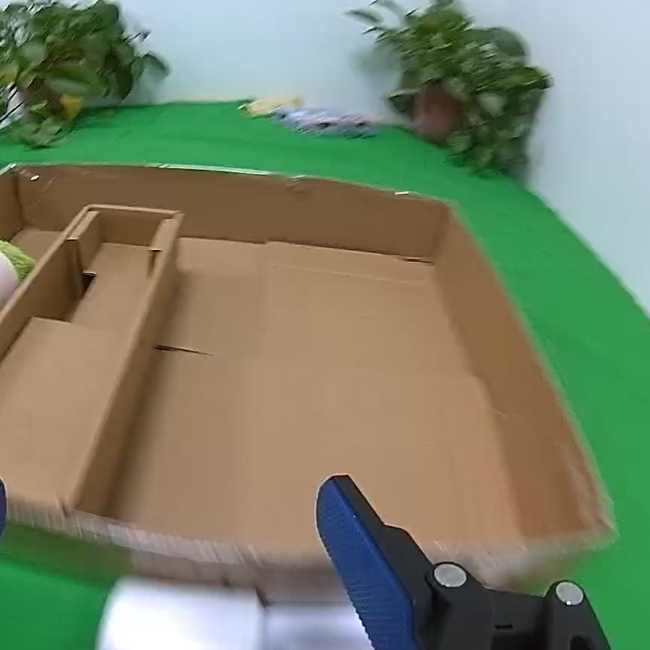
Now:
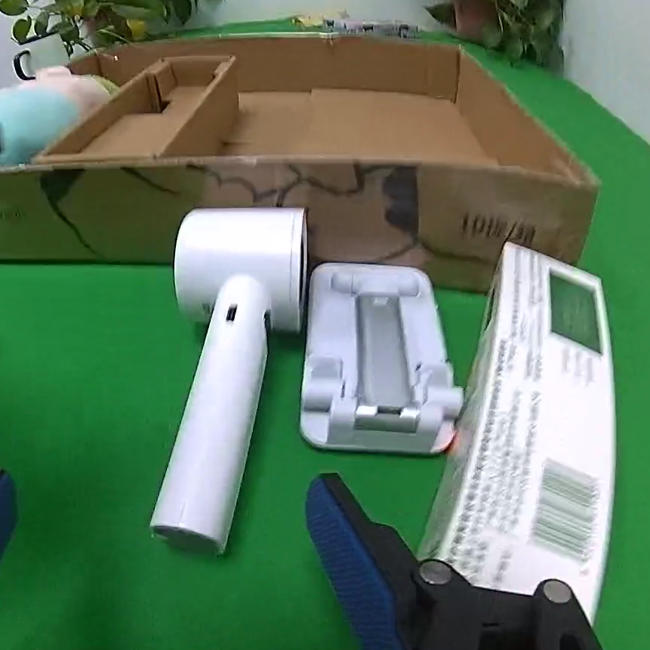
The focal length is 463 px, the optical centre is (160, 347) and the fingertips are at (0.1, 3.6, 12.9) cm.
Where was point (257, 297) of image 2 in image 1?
out of view
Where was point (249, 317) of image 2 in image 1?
out of view
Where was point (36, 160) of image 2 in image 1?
out of view
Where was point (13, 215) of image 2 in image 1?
out of view
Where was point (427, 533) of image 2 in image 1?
out of view
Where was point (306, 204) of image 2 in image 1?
[260, 581]
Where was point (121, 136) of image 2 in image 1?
[27, 365]
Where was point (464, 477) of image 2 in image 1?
out of view
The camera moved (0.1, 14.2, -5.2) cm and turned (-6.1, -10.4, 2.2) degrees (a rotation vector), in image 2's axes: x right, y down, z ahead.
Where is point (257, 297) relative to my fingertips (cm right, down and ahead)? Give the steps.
Same point in image 1: out of view, so can't triangulate
Depth ~ 18.9 cm
Right of the camera = (x - centre x) * depth / focal length = (257 - 160) * 18.9 / 463 = 4.0 cm
Down from the camera = (y - centre y) * depth / focal length = (297 - 347) * 18.9 / 463 = -2.0 cm
Offset = (right, down, depth) - fingertips = (4.0, -2.0, 18.9) - (0.1, 3.6, 12.9) = (3.9, -5.6, 6.0) cm
Would closing now pinch that exact spot? no
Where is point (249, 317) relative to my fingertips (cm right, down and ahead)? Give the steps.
Same point in image 1: out of view, so can't triangulate
Depth ~ 18.4 cm
Right of the camera = (x - centre x) * depth / focal length = (249 - 160) * 18.4 / 463 = 3.5 cm
Down from the camera = (y - centre y) * depth / focal length = (317 - 347) * 18.4 / 463 = -1.2 cm
Offset = (right, down, depth) - fingertips = (3.5, -1.2, 18.4) - (0.1, 3.6, 12.9) = (3.4, -4.8, 5.5) cm
Would closing now pinch that exact spot? no
